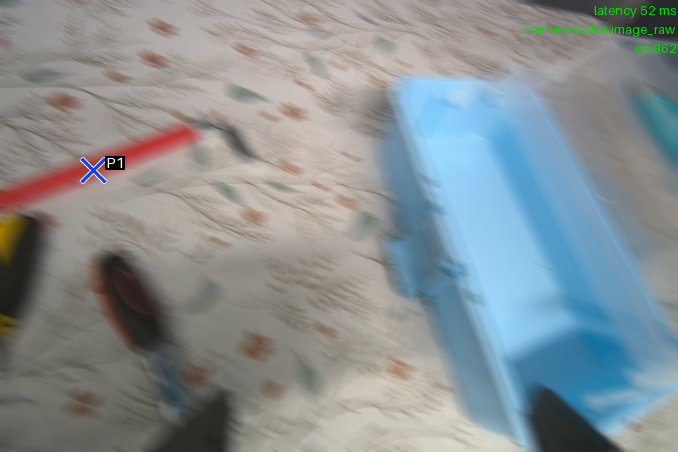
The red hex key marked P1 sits 21 centimeters from the camera.
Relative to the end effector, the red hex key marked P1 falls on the left.
